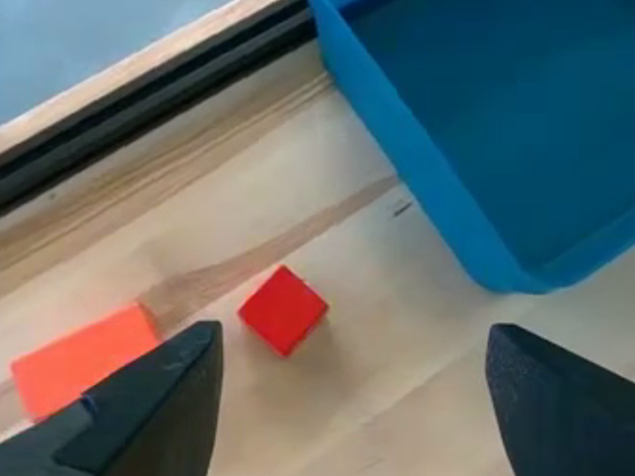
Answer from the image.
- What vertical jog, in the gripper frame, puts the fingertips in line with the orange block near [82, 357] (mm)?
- 77 millimeters down
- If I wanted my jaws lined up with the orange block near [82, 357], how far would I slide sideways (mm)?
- 107 millimeters to the left
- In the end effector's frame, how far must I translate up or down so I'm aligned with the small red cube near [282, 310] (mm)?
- 62 millimeters down
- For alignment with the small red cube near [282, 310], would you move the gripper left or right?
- Left
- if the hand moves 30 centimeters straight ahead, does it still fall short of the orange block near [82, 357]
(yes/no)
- No
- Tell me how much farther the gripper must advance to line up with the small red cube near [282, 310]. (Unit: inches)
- 5.7 inches
